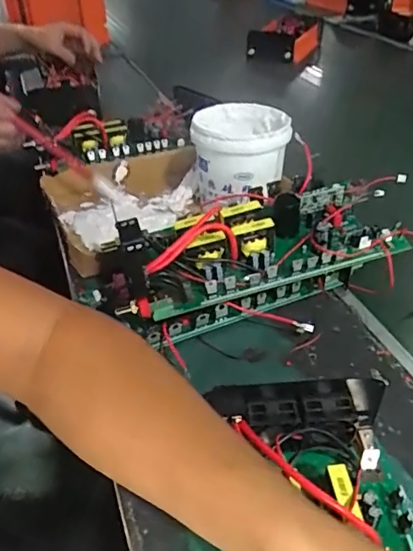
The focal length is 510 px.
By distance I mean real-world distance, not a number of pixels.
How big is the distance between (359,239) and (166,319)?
0.205 meters

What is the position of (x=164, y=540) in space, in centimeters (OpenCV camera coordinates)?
(-2.9, 18.1, 34.0)

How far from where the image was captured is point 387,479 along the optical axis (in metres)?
0.361

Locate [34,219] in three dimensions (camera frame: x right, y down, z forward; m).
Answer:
(-0.405, -0.130, 1.234)

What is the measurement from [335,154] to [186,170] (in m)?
0.628

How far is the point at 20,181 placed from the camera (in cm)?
121.9

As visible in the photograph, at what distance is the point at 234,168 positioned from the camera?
0.637 metres

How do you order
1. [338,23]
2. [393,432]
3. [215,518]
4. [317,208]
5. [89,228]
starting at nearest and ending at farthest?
1. [215,518]
2. [393,432]
3. [317,208]
4. [89,228]
5. [338,23]

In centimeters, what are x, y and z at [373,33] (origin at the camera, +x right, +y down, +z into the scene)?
(52.1, -75.1, 163.9)

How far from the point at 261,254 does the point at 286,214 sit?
2.32 inches

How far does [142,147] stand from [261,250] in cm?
45.5

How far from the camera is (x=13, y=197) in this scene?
1.229 metres

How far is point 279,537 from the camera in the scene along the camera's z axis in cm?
22.2

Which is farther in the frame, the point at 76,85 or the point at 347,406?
the point at 76,85

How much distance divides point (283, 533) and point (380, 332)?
0.321 meters

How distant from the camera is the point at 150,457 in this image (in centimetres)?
28.0

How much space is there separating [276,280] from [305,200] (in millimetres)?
102

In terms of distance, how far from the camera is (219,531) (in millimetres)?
251

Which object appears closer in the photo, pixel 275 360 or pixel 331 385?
pixel 331 385

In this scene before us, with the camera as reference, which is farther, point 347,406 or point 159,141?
point 159,141

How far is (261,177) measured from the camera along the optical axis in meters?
0.644

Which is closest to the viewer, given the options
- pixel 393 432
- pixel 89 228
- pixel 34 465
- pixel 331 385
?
pixel 331 385

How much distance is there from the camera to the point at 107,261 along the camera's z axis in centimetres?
57.8
